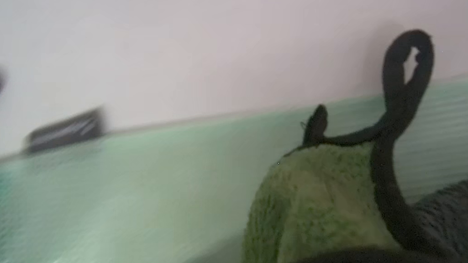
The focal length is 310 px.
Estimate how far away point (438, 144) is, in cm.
12.7
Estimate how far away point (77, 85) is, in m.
0.144
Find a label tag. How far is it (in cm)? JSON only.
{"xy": [82, 128], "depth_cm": 14.1}
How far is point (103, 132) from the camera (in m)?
0.140
